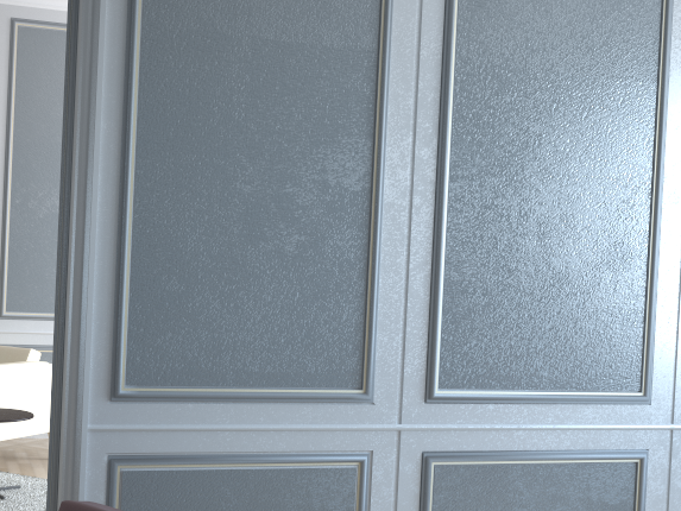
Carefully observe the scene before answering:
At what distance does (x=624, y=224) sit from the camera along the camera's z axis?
3625 mm

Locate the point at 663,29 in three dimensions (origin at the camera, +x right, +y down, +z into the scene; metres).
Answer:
(1.09, -0.77, 3.67)

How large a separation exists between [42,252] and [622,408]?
4.02 metres

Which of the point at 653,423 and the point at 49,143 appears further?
the point at 49,143

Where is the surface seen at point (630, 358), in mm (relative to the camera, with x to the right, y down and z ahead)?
(984, 351, 3638)

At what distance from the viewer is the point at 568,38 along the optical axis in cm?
354

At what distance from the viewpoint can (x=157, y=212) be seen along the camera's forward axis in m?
3.05

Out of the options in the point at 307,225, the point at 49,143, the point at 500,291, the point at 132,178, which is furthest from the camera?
the point at 49,143

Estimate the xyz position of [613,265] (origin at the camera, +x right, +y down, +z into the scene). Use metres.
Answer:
(0.92, 0.04, 3.61)

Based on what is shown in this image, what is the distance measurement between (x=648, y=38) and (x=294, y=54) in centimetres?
127

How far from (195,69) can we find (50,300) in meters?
3.74

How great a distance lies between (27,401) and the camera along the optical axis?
5.59 meters

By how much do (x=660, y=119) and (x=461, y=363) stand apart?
43.0 inches

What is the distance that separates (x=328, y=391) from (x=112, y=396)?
667 millimetres

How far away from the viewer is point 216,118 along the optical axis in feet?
10.2

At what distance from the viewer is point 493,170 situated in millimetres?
3446

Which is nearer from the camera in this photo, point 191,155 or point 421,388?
point 191,155

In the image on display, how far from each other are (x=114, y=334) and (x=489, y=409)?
1.25m

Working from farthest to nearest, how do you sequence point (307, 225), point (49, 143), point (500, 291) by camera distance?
point (49, 143)
point (500, 291)
point (307, 225)

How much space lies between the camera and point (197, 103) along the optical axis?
3094mm

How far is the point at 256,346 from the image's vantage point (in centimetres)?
316

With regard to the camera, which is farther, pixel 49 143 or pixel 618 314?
pixel 49 143

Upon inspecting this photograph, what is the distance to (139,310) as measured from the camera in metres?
3.04
